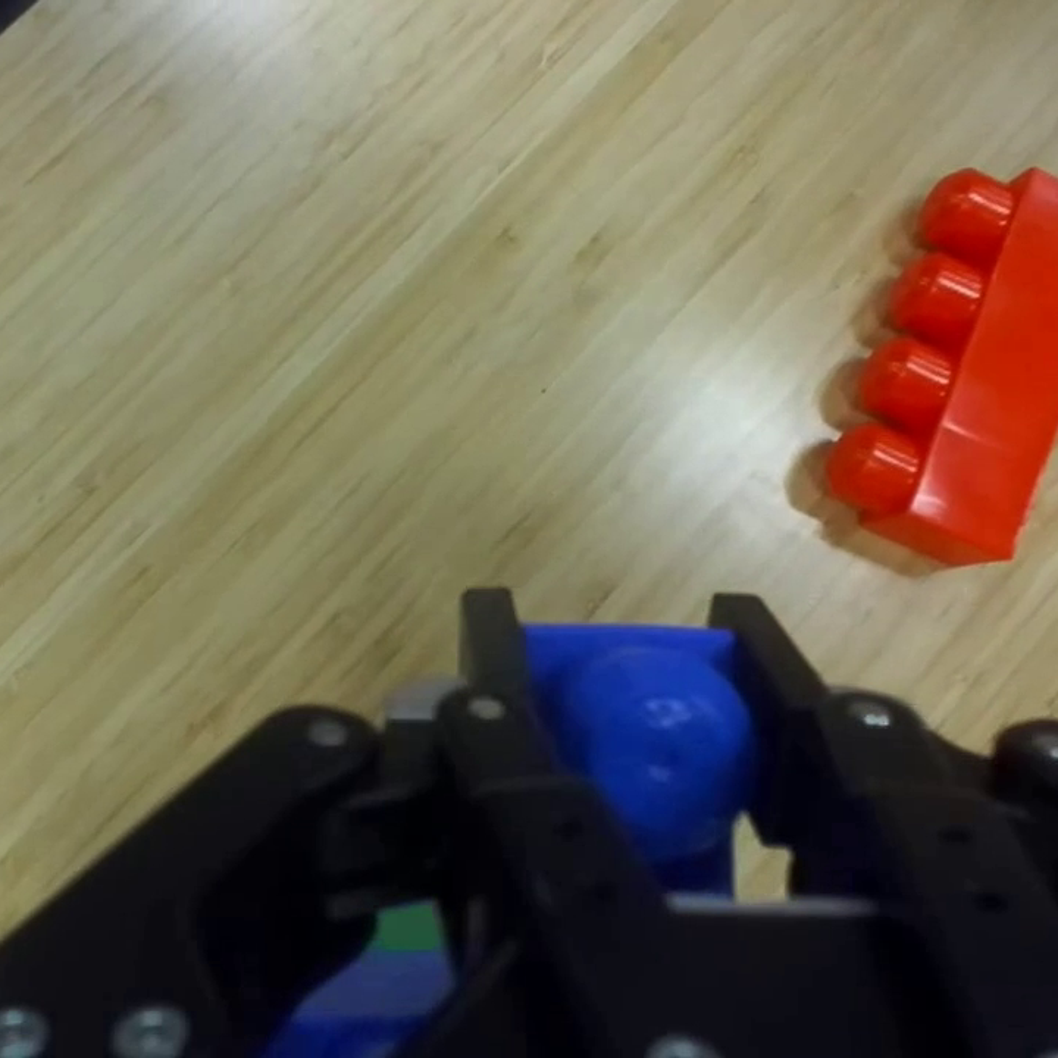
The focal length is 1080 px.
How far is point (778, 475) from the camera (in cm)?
36.5
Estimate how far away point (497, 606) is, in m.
0.157
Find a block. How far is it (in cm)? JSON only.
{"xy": [964, 387], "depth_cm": 33.9}
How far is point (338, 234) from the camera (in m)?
0.358
